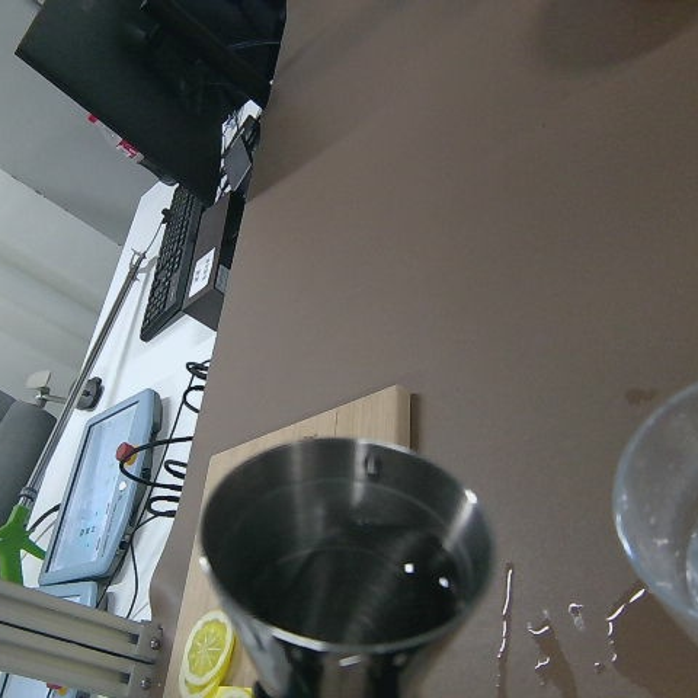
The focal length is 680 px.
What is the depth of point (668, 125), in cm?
46.6
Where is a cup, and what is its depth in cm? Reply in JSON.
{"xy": [348, 551], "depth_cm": 23.1}
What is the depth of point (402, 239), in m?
0.639
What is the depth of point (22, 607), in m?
0.546
